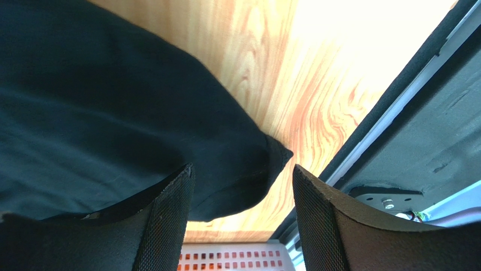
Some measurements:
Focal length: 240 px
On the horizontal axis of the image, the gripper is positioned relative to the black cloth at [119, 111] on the right.
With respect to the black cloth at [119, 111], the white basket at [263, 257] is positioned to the right in the frame.
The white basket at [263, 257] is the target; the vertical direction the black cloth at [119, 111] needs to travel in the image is down.
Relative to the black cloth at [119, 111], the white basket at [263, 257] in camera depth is farther.
